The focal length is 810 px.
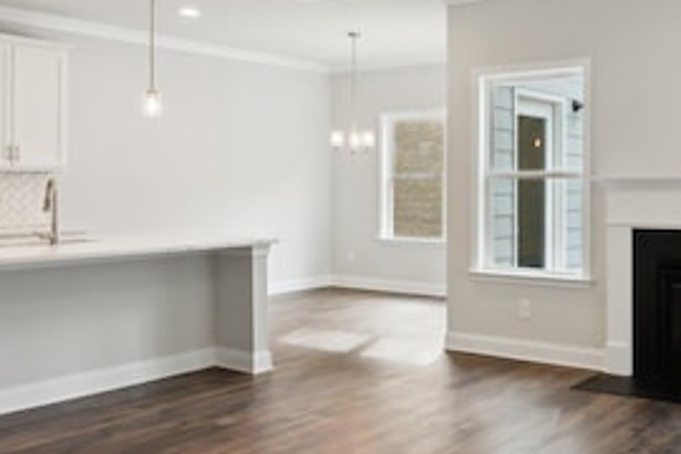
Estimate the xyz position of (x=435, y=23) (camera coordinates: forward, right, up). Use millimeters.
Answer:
(7484, 890, 1887)

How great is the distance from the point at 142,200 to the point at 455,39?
12.8ft

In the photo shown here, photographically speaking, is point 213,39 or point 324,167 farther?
point 324,167

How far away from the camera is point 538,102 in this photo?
19.4ft

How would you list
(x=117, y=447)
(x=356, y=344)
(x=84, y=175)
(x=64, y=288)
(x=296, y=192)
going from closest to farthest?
(x=117, y=447) → (x=64, y=288) → (x=356, y=344) → (x=84, y=175) → (x=296, y=192)

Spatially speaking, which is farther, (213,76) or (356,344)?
(213,76)

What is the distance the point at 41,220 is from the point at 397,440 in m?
4.93

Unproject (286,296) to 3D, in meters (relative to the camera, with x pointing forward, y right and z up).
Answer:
(9.71, -0.56, -0.79)

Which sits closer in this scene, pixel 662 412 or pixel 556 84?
pixel 662 412

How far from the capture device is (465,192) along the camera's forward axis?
6.22 metres

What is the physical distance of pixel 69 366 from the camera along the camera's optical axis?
5.32m

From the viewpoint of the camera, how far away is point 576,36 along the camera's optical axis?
17.9 ft

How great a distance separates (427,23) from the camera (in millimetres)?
7502

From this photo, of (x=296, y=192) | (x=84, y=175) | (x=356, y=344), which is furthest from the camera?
(x=296, y=192)

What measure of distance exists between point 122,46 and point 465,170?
157 inches

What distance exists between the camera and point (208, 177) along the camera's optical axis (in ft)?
30.4

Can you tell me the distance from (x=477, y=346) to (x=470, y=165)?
1.39m

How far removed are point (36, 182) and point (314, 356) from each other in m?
3.21

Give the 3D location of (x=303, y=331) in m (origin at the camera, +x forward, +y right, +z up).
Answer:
(7.38, -0.28, -0.91)

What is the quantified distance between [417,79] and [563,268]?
4.29 m

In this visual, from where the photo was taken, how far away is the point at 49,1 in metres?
7.22

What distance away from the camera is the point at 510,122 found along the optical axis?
6.10 meters

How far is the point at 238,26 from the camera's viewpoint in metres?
8.03
